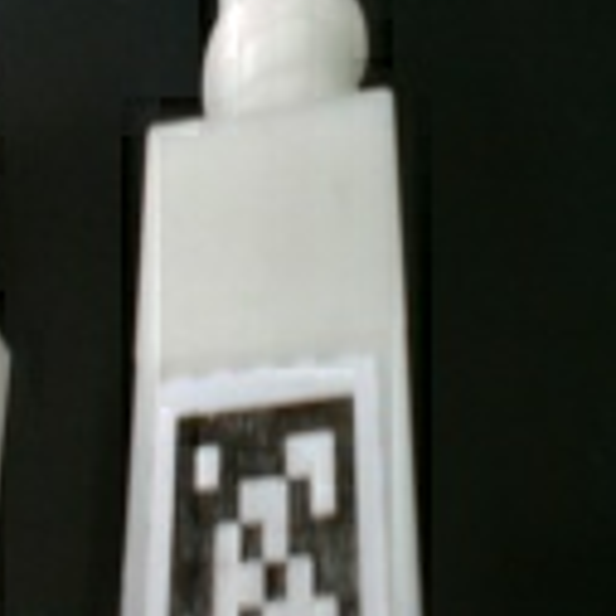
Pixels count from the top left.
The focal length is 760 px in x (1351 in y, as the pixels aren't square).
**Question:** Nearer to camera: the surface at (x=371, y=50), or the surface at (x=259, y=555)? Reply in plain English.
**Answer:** Out of the surface at (x=371, y=50) and the surface at (x=259, y=555), closest to the camera is the surface at (x=259, y=555).

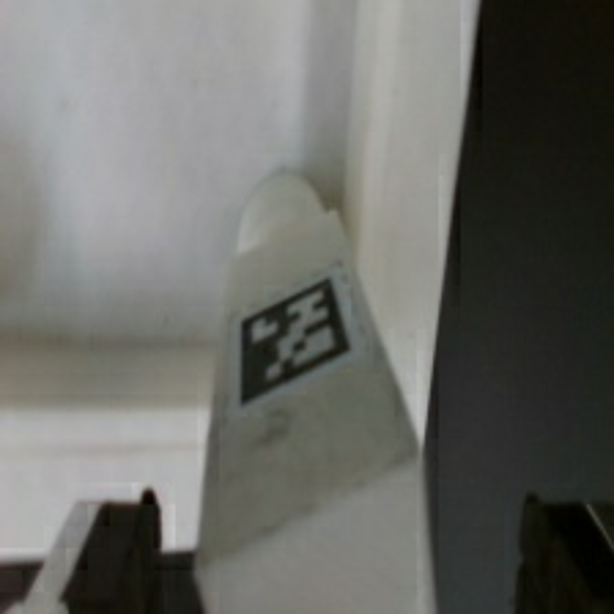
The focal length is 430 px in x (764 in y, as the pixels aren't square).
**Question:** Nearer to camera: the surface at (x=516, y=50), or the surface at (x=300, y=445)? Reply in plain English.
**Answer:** Out of the surface at (x=516, y=50) and the surface at (x=300, y=445), closest to the camera is the surface at (x=300, y=445).

